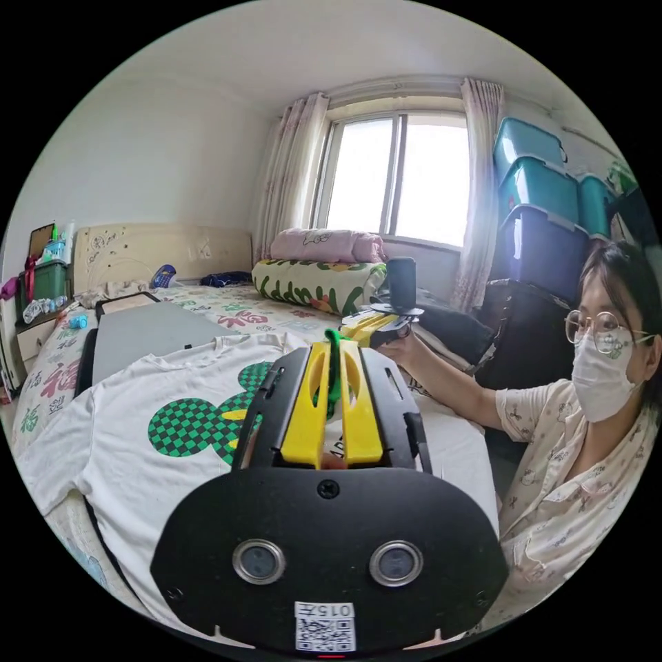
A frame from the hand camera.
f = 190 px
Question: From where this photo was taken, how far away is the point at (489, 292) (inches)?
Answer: 54.3in or so.

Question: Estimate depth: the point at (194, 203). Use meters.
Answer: Roughly 2.226m.

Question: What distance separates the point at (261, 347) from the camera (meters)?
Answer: Somewhere near 0.841m.

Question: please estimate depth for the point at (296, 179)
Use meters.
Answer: Somewhere near 2.479m.

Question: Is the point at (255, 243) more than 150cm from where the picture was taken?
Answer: yes

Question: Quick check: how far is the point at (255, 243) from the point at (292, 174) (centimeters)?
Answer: Estimated: 140.5cm.

